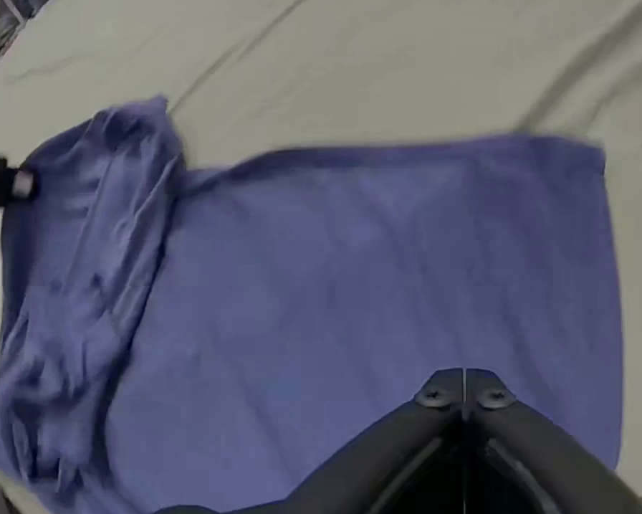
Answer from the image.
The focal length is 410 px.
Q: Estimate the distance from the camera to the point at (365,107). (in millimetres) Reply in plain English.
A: Around 295mm.
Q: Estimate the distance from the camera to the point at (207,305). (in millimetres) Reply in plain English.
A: Around 274mm.
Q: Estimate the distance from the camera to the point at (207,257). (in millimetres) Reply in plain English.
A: Around 287mm.
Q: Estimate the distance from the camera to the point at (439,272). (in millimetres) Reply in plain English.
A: Around 223mm.
